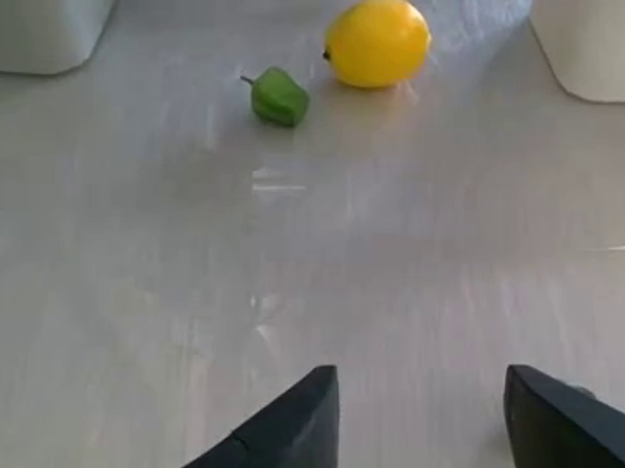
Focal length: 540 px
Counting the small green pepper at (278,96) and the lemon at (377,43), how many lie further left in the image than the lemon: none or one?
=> One
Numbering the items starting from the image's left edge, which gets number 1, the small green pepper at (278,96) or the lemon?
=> The small green pepper
